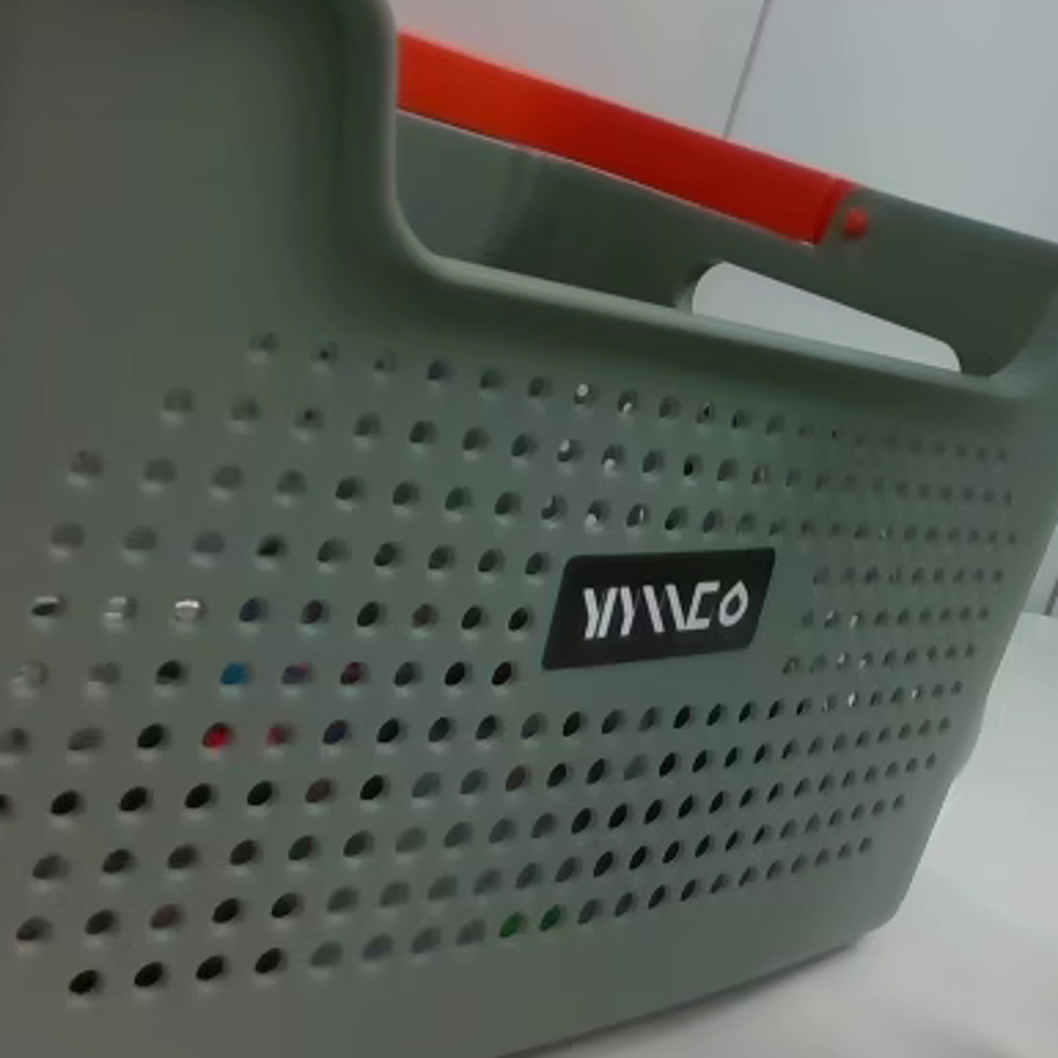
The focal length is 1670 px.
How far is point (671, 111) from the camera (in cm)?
61.9
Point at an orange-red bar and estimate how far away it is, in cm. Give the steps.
Location: (463, 92)
Endpoints: (605, 172), (626, 109)
Span in the image = √((626 - 605)² + (172 - 109)²) = 66 px
Physical span ≈ 2.2 cm
Distance = focal length · physical span / span in the image = 1670 · 2.2 / 66 = 55.7 cm
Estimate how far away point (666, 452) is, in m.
0.298
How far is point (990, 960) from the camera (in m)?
0.470
